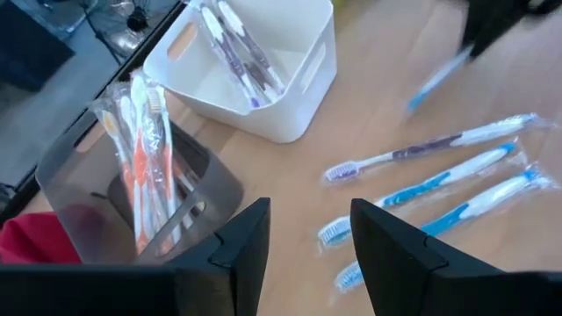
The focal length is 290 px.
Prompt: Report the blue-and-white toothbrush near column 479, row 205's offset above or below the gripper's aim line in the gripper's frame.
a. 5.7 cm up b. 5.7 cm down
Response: b. 5.7 cm down

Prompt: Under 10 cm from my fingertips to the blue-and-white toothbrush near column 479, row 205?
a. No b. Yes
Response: a. No

